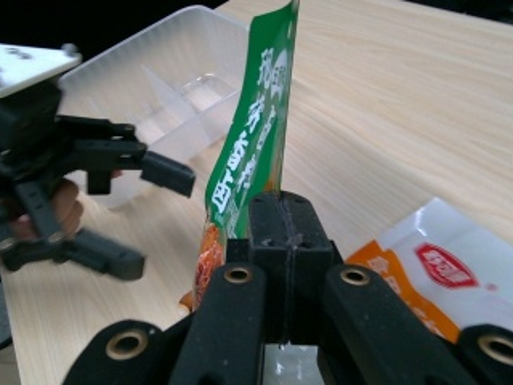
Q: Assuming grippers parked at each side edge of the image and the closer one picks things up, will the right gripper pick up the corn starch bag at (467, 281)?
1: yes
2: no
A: 1: yes
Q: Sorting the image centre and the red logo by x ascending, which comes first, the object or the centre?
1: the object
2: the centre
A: 2: the centre
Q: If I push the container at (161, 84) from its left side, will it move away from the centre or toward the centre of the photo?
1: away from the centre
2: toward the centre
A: 2: toward the centre
